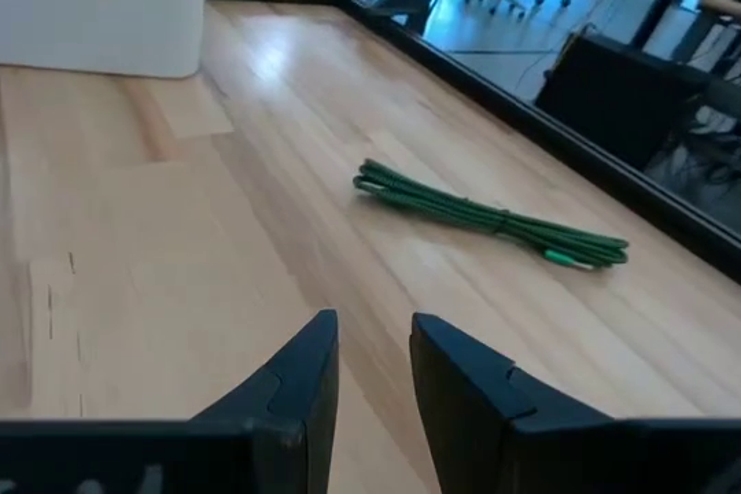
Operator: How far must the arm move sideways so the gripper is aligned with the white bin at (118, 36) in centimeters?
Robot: Left: 16.4 cm
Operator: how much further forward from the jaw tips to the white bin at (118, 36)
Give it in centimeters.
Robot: 24.6 cm
